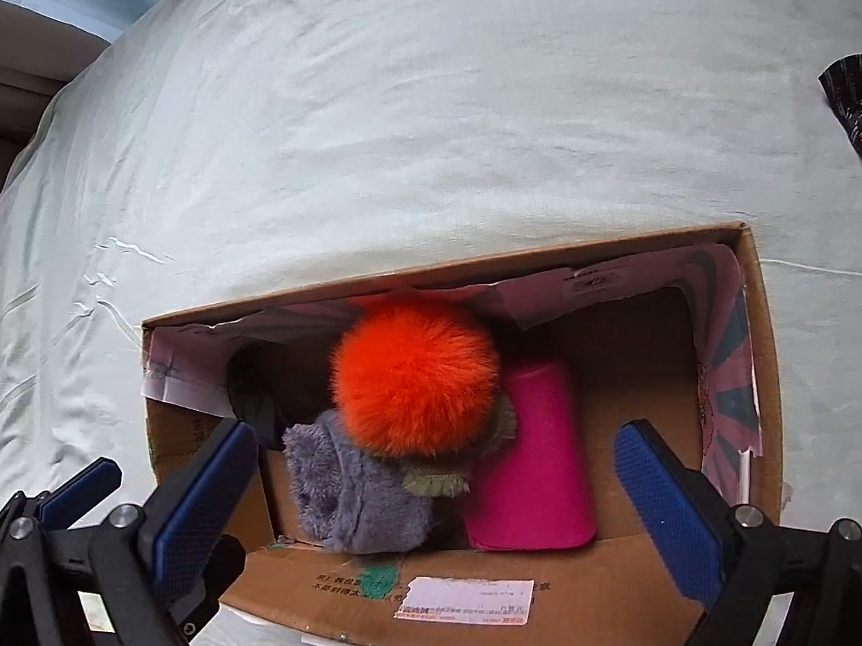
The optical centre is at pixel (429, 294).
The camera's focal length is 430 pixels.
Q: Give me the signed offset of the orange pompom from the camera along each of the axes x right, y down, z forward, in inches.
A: (-0.2, 1.1, 6.5)
